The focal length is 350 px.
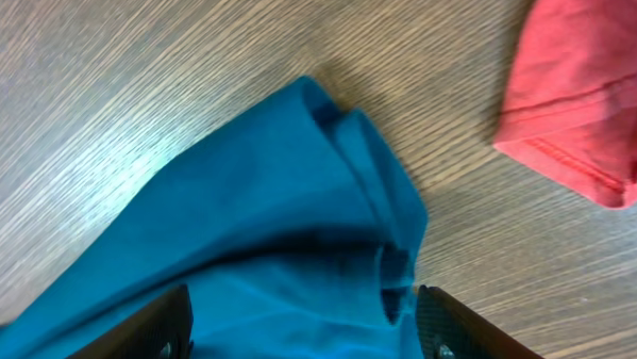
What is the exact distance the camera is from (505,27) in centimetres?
15.7

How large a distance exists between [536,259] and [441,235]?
5.0 centimetres

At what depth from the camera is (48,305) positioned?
0.253 metres

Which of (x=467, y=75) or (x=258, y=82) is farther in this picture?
(x=258, y=82)

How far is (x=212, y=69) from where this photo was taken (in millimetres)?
190

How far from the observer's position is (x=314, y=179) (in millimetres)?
179

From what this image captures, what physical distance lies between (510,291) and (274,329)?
0.145 meters

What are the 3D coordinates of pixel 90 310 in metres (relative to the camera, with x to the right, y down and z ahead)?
(-0.164, 0.094, 0.243)

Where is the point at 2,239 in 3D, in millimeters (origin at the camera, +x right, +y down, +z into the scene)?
(-250, 47, 265)

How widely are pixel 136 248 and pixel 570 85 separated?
0.254 m

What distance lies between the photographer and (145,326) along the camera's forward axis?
0.222ft

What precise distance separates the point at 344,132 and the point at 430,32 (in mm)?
63

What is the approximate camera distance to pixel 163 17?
186 mm

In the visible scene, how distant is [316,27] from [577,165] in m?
0.144

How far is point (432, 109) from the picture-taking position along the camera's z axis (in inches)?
6.85

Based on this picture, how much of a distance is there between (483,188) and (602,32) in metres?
0.082

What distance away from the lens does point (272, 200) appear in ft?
0.618

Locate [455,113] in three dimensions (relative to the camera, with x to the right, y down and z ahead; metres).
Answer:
(0.068, -0.033, 0.173)

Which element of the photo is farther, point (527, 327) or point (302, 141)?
point (527, 327)

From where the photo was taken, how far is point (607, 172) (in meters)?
0.163
